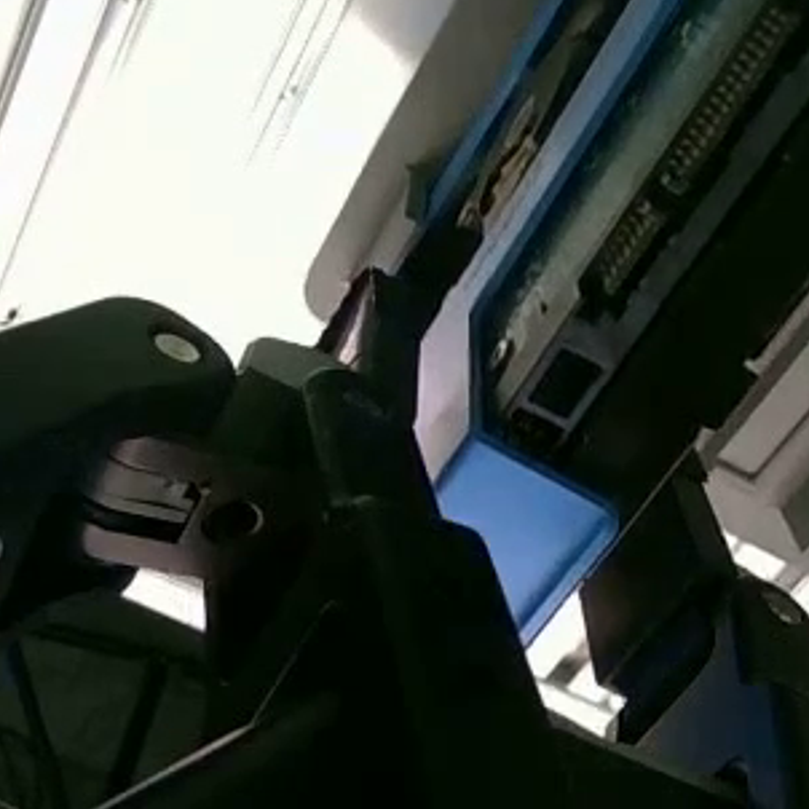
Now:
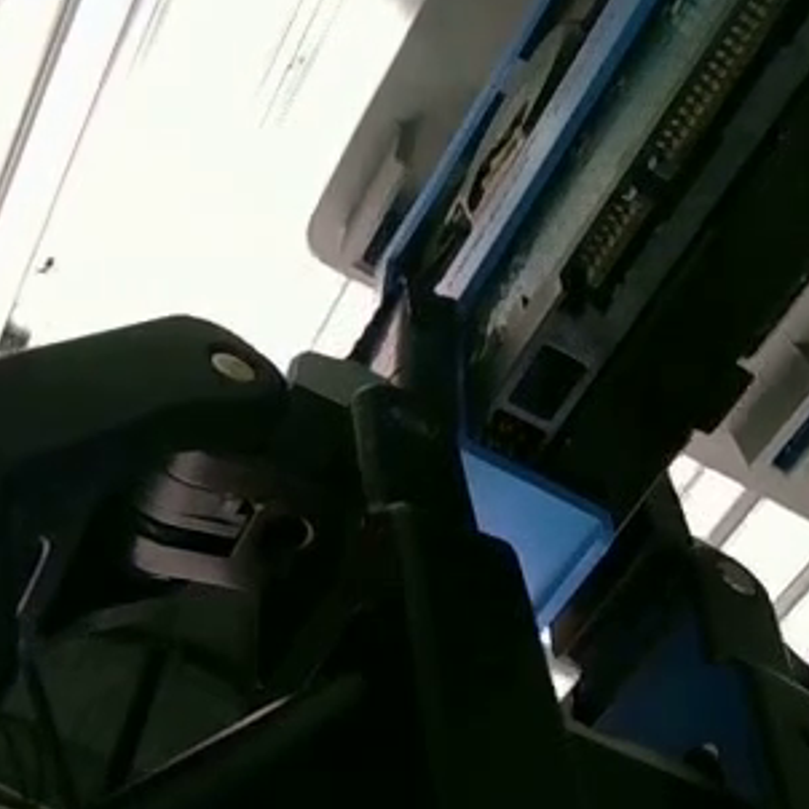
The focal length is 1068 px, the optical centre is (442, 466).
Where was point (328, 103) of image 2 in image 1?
[326, 140]
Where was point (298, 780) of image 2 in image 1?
on the gripper
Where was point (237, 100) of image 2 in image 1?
[222, 136]
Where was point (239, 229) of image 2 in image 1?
[226, 280]
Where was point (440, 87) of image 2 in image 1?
[455, 124]
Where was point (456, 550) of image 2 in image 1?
on the gripper
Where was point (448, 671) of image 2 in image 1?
on the gripper
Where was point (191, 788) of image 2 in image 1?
on the gripper
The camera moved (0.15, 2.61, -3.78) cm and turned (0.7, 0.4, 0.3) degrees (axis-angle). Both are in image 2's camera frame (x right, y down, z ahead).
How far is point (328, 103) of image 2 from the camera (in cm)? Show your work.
Same point in image 1: (326, 140)
Lens distortion: small
Without the rotation = (326, 140) rotated by (-0.7, -0.4, -0.3) degrees = (317, 155)
Disparity in y = 155 - 103 = 52 px
Pixels from centre = 155 - 466 = -311 px
Depth = (focal length * move down - pixels from centre * move ahead) / disparity = (1068 * 2.61 - (-311) * (-3.78)) / 52 = (2787.48 - 1175.58) / 52 = 1611.9 / 52 = 31.0 cm
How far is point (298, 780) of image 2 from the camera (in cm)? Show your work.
Same point in image 1: it moves with the camera, so can't triangulate
Depth ~ 7.4 cm
